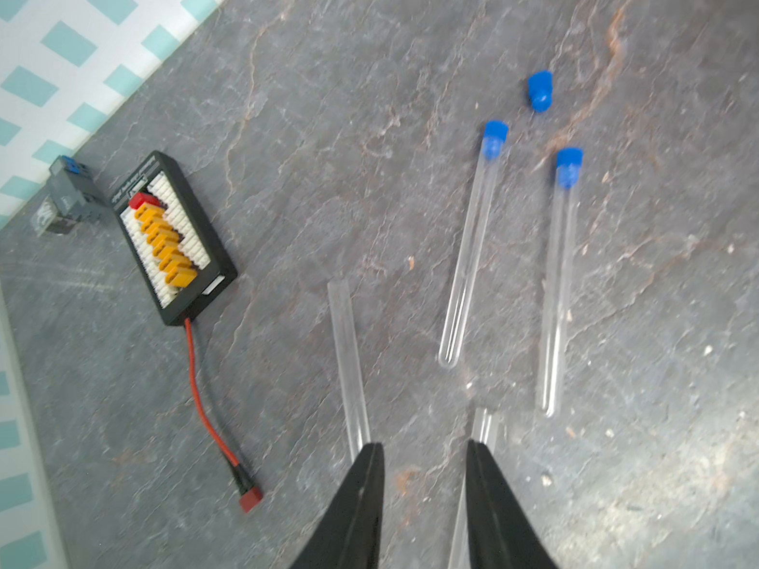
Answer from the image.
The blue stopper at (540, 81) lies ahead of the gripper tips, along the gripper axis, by 191 mm.
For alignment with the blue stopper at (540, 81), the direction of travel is right.
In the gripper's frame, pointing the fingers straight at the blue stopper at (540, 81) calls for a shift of 80 mm to the right and 102 mm up.
